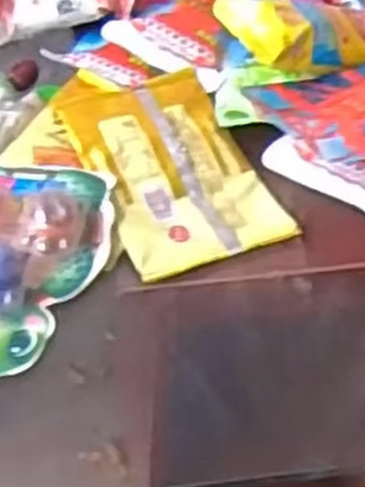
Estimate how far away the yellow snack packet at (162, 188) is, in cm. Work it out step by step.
Endpoints: (54, 102), (299, 233)
Actual size: about 17.8 cm
Apparent size = sqrt((299 - 54)^2 + (233 - 102)^2) = 278 px
Focal length: about 870 px
Depth = focal length * actual size / apparent size = 870 * 17.8 / 278 = 55.7 cm
